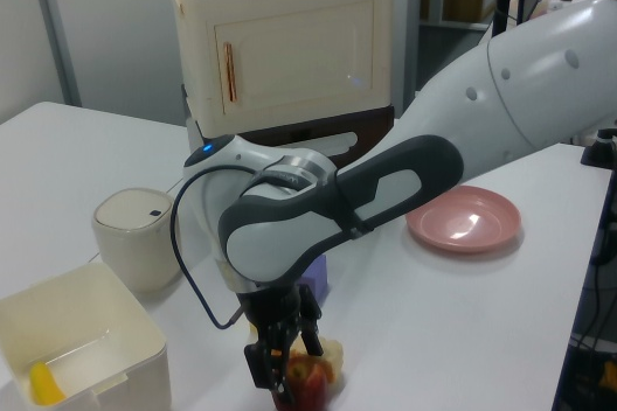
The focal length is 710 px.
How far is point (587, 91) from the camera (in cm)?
56.9
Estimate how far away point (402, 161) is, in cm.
62.1
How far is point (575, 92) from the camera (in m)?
0.571
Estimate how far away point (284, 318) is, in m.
0.865
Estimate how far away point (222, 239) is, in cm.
71.7
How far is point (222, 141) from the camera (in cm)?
79.2
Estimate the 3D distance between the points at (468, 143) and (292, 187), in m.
0.184
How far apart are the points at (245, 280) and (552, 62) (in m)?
0.416
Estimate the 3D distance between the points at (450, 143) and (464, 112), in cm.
2.8
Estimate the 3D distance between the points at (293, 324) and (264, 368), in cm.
8.1
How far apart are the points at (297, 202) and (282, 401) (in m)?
0.343
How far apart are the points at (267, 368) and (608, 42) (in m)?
0.516
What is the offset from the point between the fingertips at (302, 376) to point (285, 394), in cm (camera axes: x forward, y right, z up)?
-4.7, -2.4, -1.0
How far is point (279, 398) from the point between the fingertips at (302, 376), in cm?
5.6
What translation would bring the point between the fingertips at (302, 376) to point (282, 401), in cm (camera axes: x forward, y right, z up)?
-4.4, -2.9, -1.9
